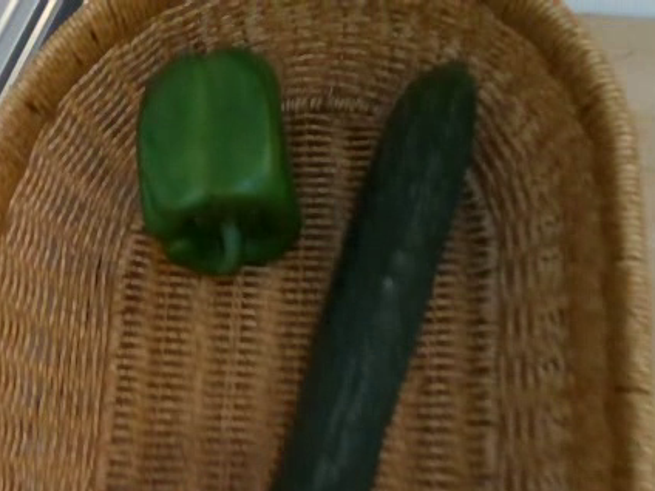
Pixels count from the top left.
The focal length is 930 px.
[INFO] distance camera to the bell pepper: 15in
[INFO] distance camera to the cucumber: 14in
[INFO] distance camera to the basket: 16in
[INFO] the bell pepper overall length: 4in
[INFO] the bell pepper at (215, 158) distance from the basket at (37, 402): 5in
